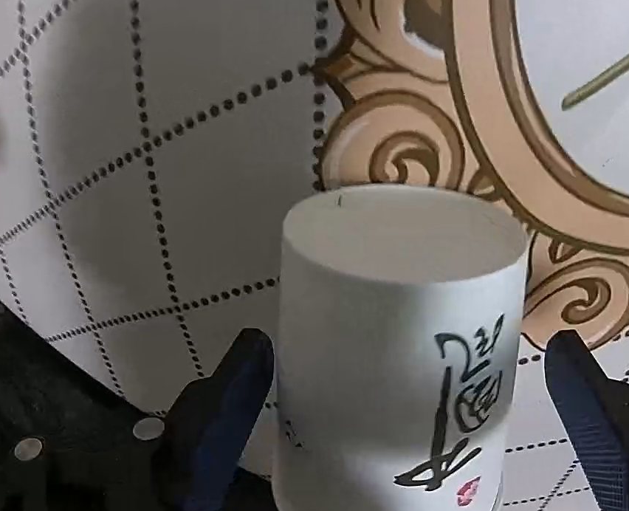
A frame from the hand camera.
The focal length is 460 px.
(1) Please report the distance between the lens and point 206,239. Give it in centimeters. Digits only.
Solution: 12.7
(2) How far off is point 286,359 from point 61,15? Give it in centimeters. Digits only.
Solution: 11.2
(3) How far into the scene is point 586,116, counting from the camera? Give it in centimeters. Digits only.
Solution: 8.2
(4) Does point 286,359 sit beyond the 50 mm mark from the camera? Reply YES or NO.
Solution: YES
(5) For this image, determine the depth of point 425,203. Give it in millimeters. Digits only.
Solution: 95
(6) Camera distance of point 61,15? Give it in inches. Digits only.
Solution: 4.1
